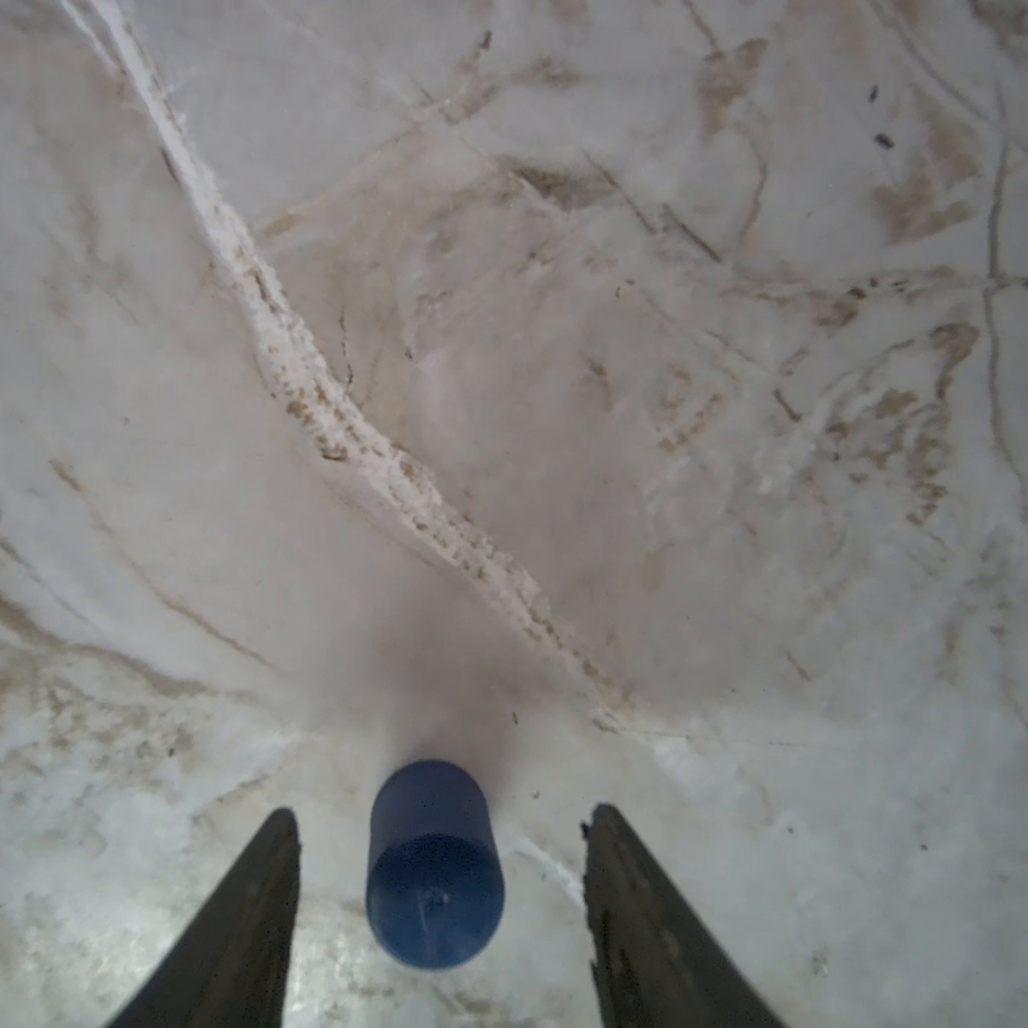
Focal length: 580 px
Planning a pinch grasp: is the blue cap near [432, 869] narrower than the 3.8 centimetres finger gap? yes
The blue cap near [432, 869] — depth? ~0.101 metres
